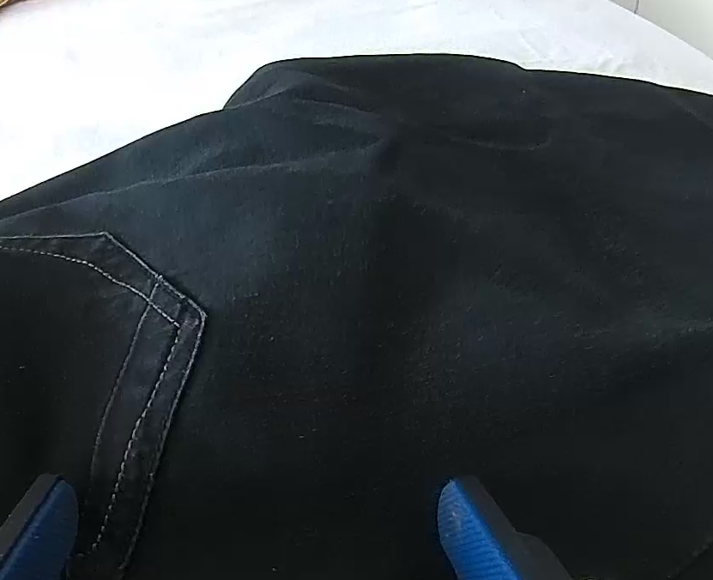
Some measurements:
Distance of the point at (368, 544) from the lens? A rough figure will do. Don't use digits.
Eleven centimetres.
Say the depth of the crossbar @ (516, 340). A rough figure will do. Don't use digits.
Crossbar not found.
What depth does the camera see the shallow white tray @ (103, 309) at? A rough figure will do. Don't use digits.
Not in the image.
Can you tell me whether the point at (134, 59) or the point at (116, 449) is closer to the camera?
The point at (116, 449).
